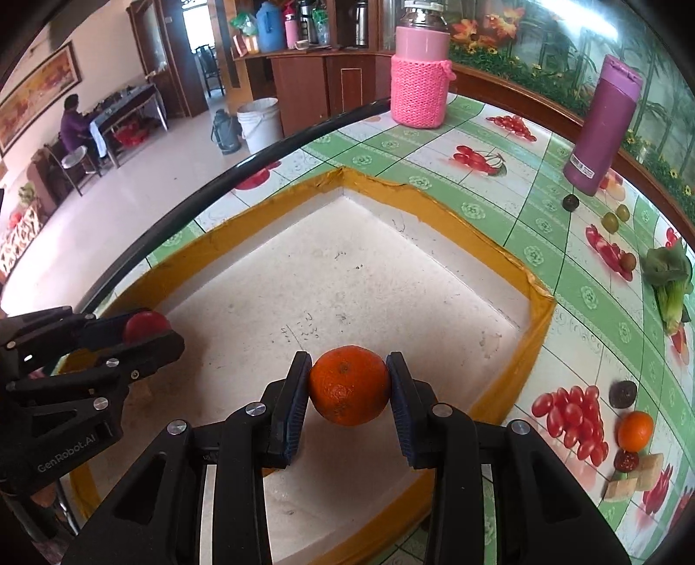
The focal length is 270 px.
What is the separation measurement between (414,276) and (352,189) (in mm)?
88

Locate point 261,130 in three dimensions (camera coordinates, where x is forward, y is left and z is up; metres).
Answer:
(1.454, 0.544, 1.035)

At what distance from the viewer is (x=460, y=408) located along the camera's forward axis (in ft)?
0.423

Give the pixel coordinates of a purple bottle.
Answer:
[604, 126]

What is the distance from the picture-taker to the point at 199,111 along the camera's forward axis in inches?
100.28

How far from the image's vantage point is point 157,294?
5.94 inches

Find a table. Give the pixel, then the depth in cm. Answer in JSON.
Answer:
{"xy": [543, 204], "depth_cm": 22.1}

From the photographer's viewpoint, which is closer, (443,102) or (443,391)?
(443,391)

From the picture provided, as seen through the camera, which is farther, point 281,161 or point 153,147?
point 153,147

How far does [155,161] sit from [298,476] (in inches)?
115.24

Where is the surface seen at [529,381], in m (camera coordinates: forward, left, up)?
(0.133, -0.117, -0.058)

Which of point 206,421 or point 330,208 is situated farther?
point 330,208

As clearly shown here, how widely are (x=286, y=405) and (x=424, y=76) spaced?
13.71 inches

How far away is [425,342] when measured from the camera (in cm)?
15.1

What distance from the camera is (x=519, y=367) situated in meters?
0.105

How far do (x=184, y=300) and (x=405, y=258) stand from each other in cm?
16.4

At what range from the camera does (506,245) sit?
19.0cm

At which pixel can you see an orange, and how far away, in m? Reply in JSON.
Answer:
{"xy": [349, 385], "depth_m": 0.096}

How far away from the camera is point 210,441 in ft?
0.211

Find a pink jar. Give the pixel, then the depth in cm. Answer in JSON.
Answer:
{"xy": [420, 74], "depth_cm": 23.2}

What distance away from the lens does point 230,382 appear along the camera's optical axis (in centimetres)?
14.2
